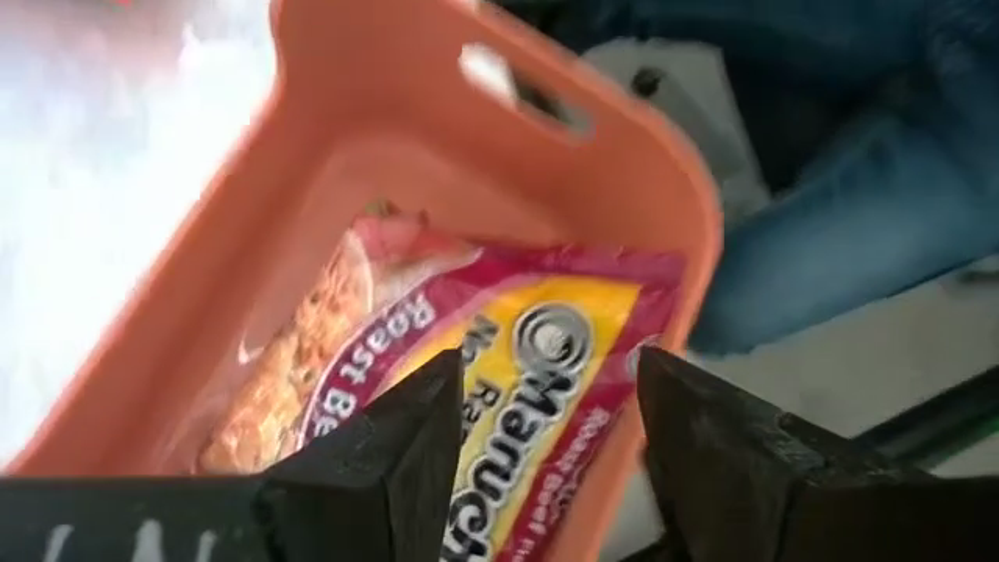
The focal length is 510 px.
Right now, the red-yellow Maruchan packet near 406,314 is 0.062 metres from the gripper tips.
